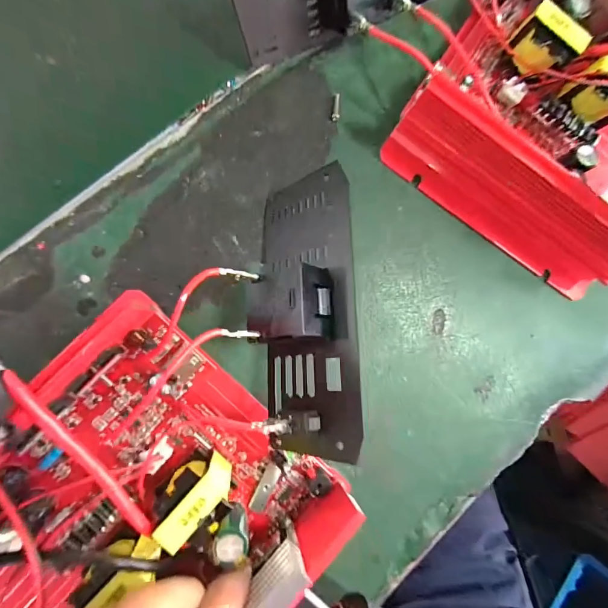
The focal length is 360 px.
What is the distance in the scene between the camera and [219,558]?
15.6 centimetres

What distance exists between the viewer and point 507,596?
0.367 meters

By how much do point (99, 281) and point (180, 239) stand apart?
0.049 m

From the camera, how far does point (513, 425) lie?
0.231 meters

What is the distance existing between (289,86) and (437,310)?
164 millimetres

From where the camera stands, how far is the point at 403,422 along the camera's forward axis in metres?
0.221

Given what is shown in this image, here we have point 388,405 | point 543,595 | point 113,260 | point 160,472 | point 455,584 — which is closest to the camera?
point 160,472

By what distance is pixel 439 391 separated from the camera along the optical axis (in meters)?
0.226

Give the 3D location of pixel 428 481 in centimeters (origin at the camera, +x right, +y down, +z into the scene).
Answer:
(7.6, 10.7, 22.1)

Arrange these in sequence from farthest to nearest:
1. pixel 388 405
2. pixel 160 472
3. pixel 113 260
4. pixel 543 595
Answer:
pixel 543 595, pixel 388 405, pixel 113 260, pixel 160 472

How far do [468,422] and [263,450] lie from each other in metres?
0.128

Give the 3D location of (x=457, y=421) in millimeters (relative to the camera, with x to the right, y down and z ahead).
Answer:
(95, 73, 225)

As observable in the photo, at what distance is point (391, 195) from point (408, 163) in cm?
2.3

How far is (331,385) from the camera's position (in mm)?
169

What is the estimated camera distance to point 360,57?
22.7cm

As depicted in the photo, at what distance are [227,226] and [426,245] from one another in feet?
0.404

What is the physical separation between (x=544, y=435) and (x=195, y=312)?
3.314 feet

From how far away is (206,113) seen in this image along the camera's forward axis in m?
0.215

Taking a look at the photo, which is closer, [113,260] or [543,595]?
[113,260]

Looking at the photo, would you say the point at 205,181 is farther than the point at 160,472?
Yes

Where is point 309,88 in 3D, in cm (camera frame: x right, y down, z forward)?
(0.3, -13.1, 22.1)

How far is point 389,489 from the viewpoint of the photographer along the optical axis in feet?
0.708

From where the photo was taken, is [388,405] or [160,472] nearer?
[160,472]
